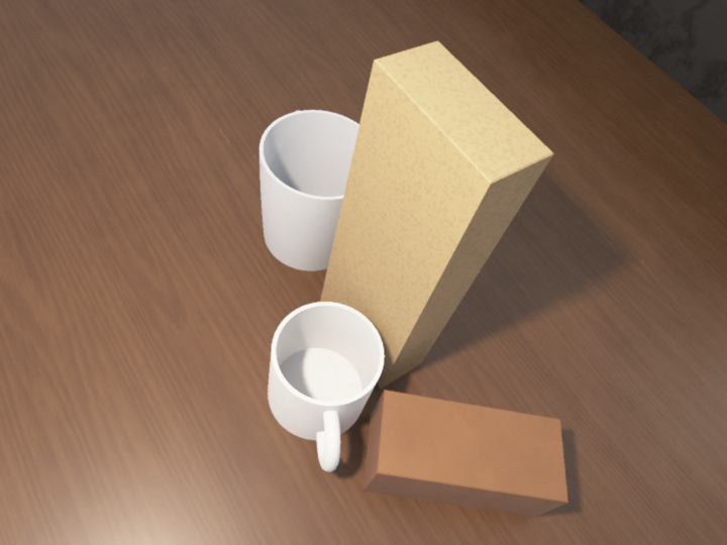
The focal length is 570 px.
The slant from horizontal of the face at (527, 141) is 0 degrees.
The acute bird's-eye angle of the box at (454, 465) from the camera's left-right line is 6 degrees.
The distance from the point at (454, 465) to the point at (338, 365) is 12.3 centimeters.
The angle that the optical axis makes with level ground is 56 degrees.
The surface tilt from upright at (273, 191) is 2 degrees.
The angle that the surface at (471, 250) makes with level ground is 90 degrees.
